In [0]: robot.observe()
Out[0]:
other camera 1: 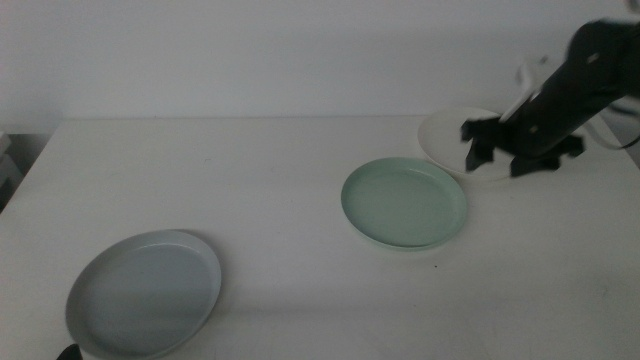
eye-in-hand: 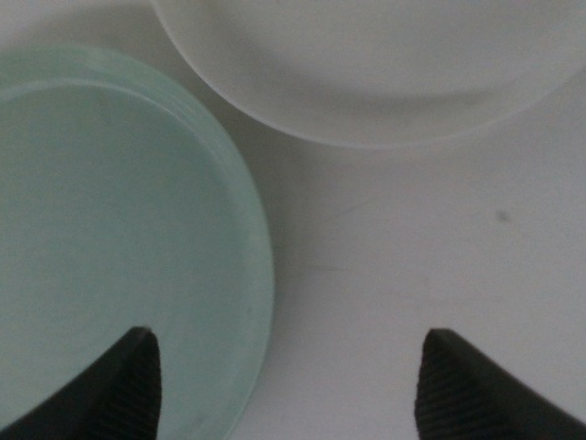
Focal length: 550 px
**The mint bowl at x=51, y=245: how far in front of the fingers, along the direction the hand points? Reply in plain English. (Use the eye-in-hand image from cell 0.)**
Measured along the approach axis, the fingertips are short of the mint bowl at x=51, y=245 by 0.116 m.

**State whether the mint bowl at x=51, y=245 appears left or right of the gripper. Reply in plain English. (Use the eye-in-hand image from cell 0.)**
To reach the mint bowl at x=51, y=245, the hand has to go left.

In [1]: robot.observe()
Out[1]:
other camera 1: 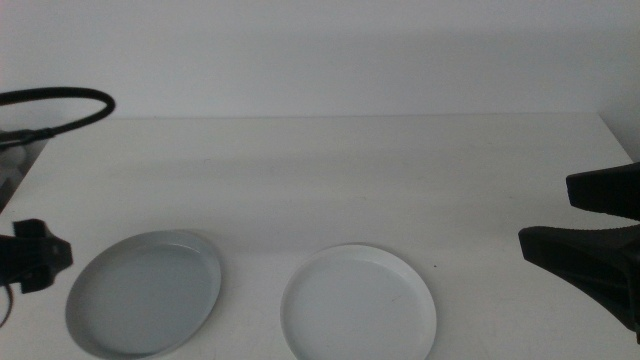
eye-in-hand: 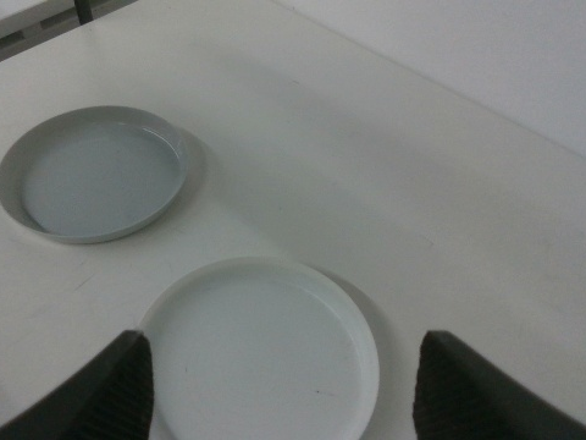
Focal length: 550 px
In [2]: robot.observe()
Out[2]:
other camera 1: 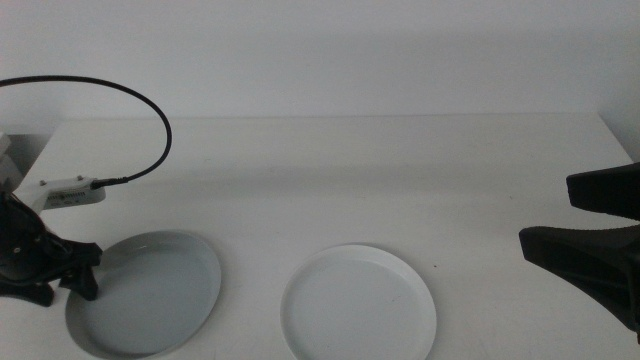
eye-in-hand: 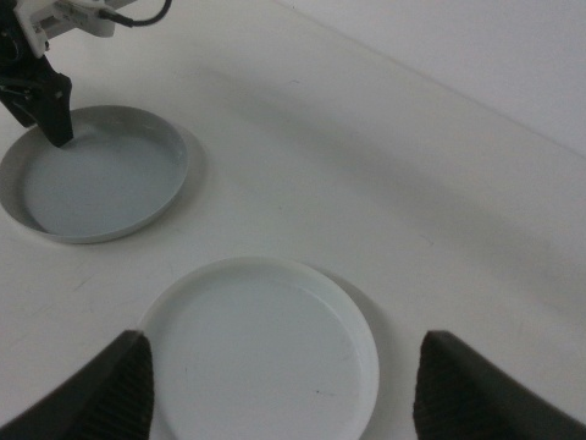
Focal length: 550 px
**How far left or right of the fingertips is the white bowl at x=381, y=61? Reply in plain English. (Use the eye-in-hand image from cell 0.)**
The horizontal offset in the image from the tool tip to the white bowl at x=381, y=61 is 0.039 m to the right.

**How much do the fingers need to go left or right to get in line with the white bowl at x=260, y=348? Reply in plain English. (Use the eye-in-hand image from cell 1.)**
The side offset from the fingertips to the white bowl at x=260, y=348 works out to 0.007 m to the left.

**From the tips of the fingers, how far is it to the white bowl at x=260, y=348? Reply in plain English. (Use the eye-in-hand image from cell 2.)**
The Euclidean distance from the gripper fingertips to the white bowl at x=260, y=348 is 0.325 m.

